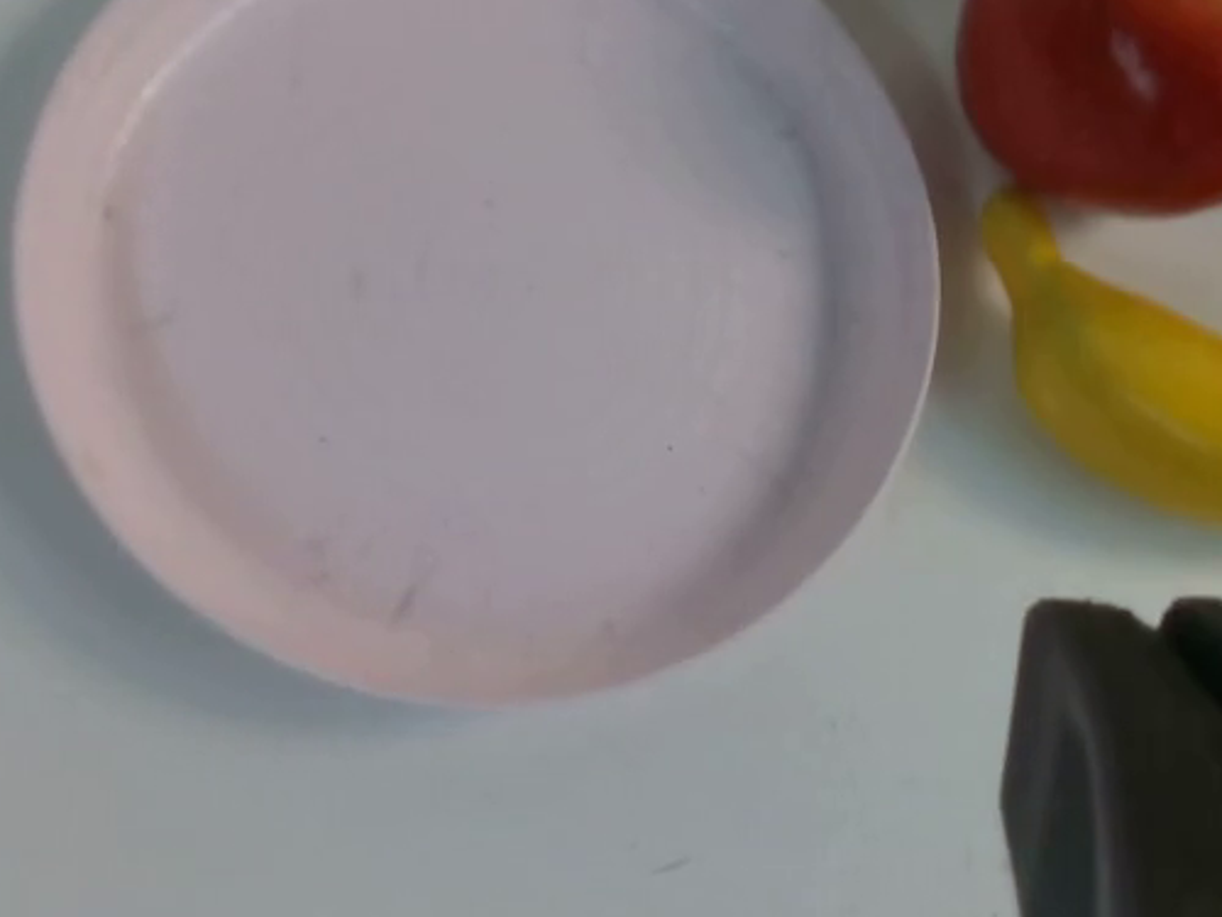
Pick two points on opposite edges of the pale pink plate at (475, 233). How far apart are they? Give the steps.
True size ≈ 18.5 cm
Edges: (47, 417), (906, 142)
Size in the image = √((906 - 47)² + (417 - 142)²) = 902 px
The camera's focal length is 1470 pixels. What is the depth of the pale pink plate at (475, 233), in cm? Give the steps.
Distance from the camera = focal length · true size / size in the image = 1470 · 18.5 / 902 = 30.1 cm
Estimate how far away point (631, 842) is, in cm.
28.8
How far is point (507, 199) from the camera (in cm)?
31.9
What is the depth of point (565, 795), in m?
0.29
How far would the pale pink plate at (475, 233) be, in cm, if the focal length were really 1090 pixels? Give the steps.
Distance from the camera = focal length · true size / size in the image = 1090 · 18.5 / 902 = 22.4 cm
